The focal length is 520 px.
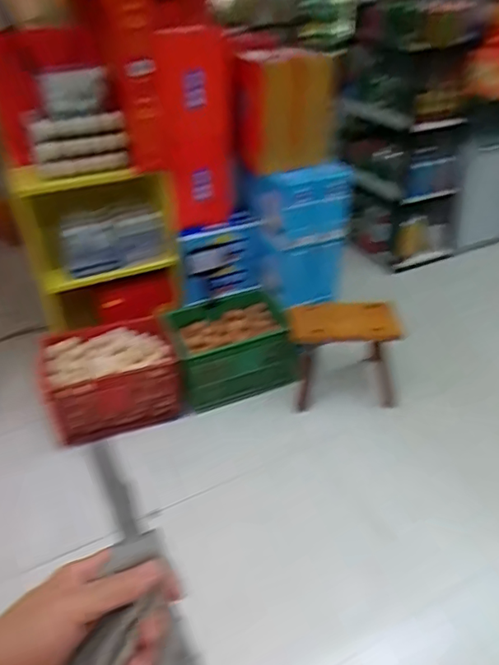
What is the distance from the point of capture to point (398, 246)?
2.671 metres

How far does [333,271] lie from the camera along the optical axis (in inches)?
76.10

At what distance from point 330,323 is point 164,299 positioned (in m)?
0.673

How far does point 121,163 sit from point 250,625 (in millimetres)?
1498

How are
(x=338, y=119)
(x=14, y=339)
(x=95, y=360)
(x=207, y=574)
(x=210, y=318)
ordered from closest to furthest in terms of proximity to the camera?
(x=207, y=574) < (x=95, y=360) < (x=210, y=318) < (x=14, y=339) < (x=338, y=119)

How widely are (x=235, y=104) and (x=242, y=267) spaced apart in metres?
0.573

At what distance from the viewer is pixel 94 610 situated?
30.9cm

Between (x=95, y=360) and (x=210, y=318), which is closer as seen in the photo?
(x=95, y=360)

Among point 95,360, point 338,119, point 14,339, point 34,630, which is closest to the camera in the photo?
point 34,630

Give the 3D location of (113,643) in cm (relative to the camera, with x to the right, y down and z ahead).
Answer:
(-8.3, 19.0, 31.8)

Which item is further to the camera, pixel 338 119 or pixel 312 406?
pixel 338 119

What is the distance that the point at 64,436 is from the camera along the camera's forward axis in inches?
69.81

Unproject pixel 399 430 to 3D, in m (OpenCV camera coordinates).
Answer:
(0.538, 0.349, 1.860)

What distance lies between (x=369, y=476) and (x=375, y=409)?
0.791ft

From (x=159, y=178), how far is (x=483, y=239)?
1.729 metres

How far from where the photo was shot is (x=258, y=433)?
1.917 m

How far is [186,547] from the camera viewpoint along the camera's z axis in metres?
1.587

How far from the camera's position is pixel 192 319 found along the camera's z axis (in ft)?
6.579

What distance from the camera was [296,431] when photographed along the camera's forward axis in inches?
75.55

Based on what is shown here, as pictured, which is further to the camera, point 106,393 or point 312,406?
point 312,406

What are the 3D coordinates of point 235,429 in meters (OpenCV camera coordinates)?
(-0.053, 0.356, 1.911)

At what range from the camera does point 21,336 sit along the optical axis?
2344 millimetres

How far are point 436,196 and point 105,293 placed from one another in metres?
1.652
